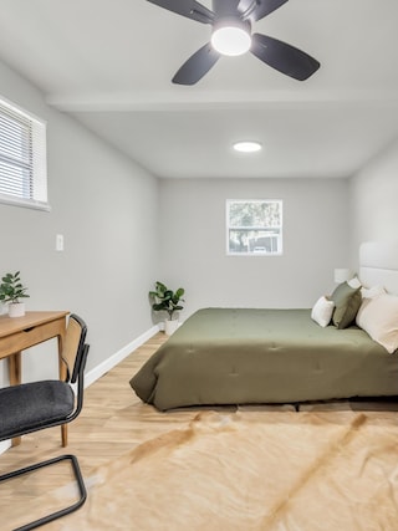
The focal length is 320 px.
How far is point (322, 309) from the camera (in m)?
3.07
